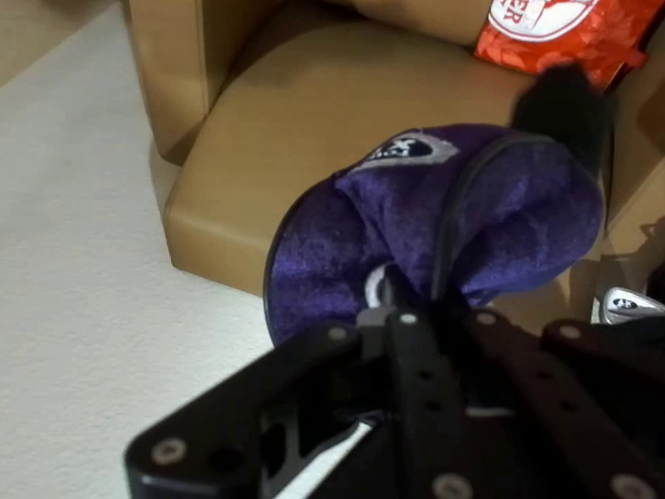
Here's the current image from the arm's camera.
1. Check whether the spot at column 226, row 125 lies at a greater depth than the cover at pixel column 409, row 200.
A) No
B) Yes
B
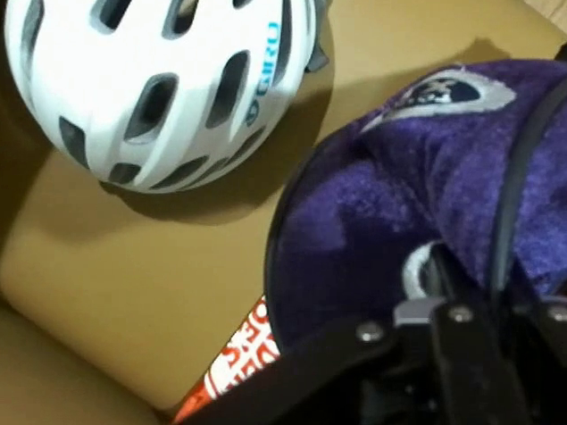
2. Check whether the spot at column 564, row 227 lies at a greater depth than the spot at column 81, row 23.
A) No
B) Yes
A
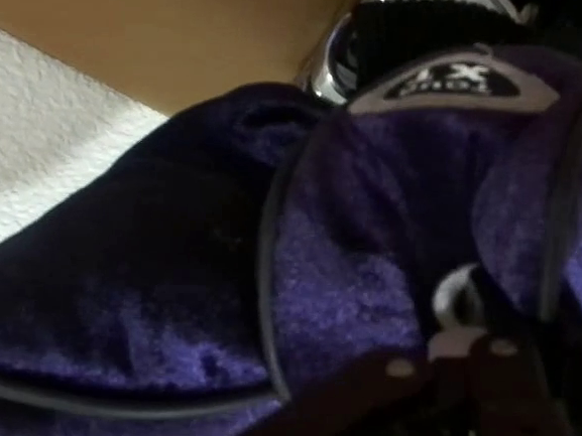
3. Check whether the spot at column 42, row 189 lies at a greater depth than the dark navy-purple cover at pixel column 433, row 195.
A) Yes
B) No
A
